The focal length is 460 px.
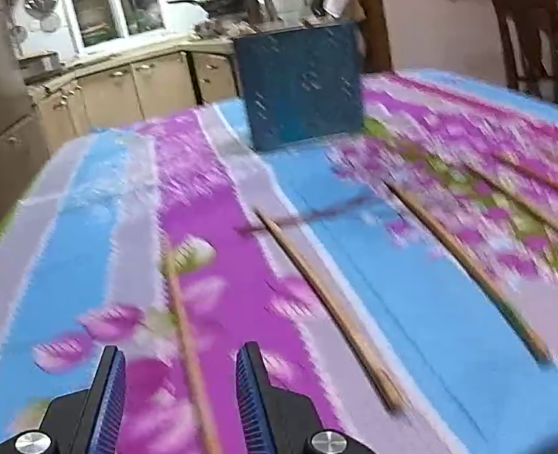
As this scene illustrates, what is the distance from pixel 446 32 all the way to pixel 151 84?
6.969 ft

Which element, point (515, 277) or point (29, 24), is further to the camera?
point (29, 24)

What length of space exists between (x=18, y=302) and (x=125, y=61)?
3.048 metres

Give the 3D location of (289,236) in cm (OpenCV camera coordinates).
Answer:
(0.8, 0.8, 35.4)

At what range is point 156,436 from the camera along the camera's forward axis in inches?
7.69

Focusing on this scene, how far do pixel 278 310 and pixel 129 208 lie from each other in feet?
0.782

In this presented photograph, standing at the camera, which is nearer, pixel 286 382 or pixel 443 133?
pixel 286 382

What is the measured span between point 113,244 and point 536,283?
0.338m

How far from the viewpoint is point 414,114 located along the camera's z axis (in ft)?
2.010

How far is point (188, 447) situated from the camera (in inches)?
7.43

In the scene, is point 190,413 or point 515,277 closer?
point 190,413

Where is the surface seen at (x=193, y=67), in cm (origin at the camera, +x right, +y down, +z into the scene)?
(-54.4, -107.1, 288.3)

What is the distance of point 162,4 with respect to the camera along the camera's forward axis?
337.9 centimetres

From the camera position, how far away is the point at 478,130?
1.731 ft

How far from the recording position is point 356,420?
7.66 inches

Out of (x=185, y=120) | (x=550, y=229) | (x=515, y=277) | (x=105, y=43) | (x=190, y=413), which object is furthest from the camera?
(x=105, y=43)

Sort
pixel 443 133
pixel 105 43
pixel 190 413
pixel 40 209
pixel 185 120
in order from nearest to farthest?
pixel 190 413, pixel 40 209, pixel 443 133, pixel 185 120, pixel 105 43

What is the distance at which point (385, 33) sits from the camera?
165.2 cm

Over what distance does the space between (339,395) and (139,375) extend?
0.359ft

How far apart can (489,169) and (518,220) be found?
0.106 metres

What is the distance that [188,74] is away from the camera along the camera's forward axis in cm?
311.0

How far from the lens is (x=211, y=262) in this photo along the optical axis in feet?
1.099

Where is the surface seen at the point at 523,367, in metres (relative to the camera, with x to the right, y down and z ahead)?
(0.130, 0.069, 0.203)
